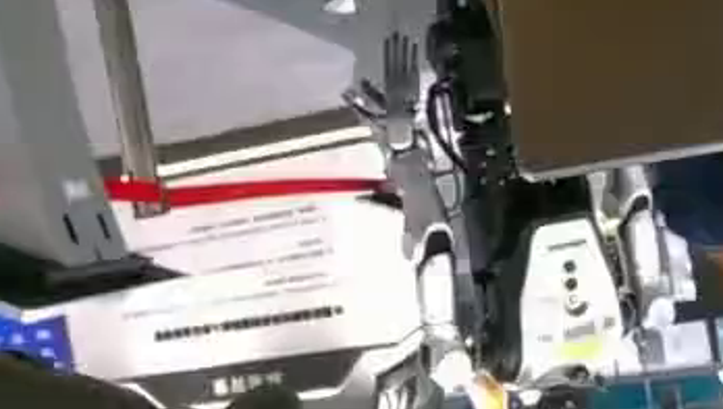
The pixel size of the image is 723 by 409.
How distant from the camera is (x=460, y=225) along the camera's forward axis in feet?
7.215

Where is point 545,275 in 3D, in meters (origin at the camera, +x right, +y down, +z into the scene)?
(0.435, 0.167, 2.102)

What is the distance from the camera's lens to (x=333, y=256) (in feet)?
26.415

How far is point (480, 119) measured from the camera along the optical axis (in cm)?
218.2

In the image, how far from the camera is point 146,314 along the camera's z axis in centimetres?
855.7

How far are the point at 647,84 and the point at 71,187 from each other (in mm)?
1351

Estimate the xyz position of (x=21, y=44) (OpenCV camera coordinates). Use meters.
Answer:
(-0.546, -0.258, 1.476)

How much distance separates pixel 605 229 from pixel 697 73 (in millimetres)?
2040

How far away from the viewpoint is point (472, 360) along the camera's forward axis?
2131 millimetres

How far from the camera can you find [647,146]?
0.886ft

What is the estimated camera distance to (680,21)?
0.277 metres

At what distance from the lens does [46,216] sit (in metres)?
1.431

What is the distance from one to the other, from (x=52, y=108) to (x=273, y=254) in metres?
6.720

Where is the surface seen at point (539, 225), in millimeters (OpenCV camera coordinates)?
(420, 49, 2105)

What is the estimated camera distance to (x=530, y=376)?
6.988 feet
